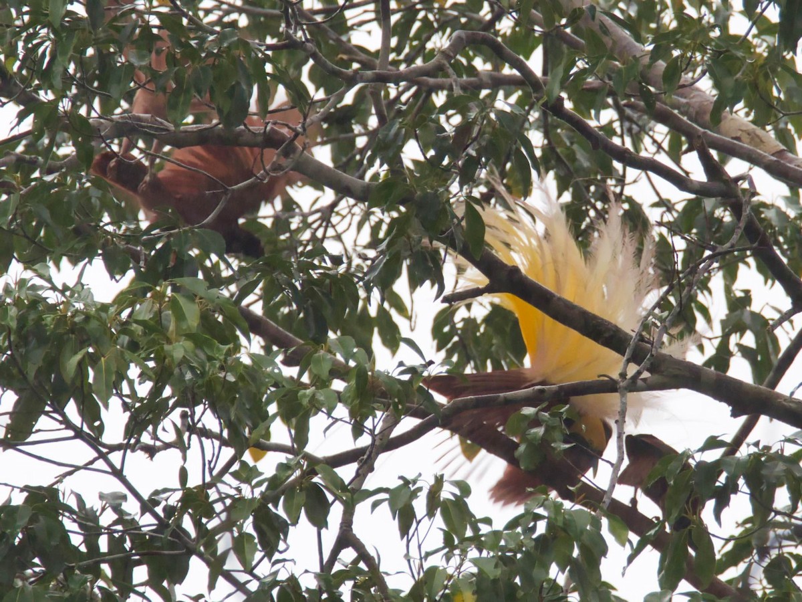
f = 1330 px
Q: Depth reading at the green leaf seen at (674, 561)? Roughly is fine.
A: 6 feet
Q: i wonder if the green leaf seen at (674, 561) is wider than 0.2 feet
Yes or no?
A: no
